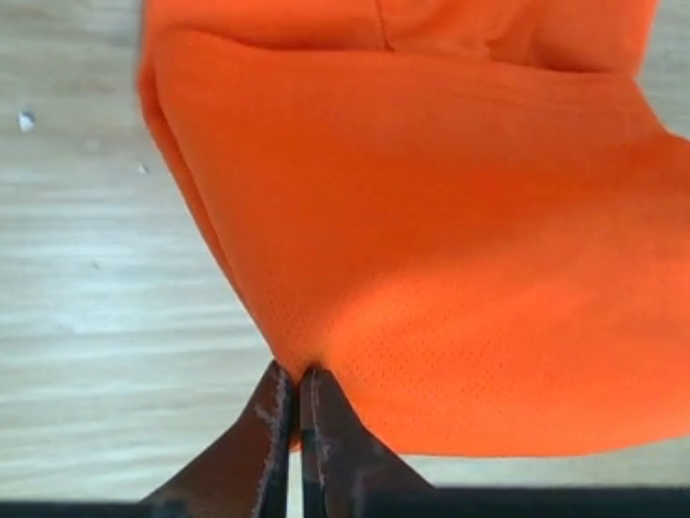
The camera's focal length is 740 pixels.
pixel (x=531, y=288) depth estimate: 18.8 cm
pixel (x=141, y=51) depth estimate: 27.0 cm
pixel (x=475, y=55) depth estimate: 30.8 cm
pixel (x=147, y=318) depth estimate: 30.3 cm
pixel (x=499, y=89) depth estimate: 29.9 cm
